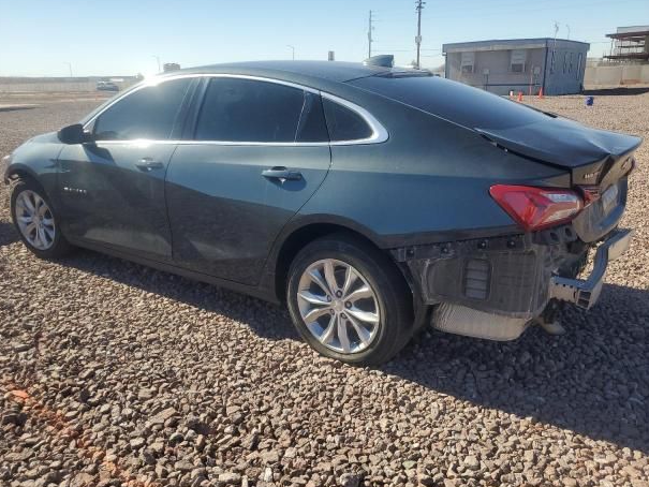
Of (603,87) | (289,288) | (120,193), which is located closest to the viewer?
(289,288)

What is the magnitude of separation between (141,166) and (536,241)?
270 cm

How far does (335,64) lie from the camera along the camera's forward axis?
12.4 ft

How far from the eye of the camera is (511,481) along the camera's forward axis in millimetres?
2358

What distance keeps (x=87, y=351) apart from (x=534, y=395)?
2607 mm

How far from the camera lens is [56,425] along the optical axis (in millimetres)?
2722

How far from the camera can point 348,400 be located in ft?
9.61

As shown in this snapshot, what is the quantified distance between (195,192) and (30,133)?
1541cm

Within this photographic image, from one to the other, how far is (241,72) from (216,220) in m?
1.00

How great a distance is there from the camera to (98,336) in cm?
361

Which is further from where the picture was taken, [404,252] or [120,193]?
[120,193]

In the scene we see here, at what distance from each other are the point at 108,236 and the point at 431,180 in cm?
272

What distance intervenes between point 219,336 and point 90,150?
191 cm

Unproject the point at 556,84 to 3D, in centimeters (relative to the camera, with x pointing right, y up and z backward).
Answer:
(1636, 1125, -3954)

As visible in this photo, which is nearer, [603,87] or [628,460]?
[628,460]

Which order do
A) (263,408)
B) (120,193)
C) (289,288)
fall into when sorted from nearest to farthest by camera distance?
(263,408), (289,288), (120,193)

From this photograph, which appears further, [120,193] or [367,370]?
[120,193]

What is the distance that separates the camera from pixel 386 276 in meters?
2.96

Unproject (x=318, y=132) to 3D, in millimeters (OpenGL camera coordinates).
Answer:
(-38, 645, -3239)

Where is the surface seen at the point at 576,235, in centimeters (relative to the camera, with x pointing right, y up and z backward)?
(123, 4, -274)

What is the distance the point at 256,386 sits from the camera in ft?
10.0

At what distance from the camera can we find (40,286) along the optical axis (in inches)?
175

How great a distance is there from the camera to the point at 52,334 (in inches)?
143
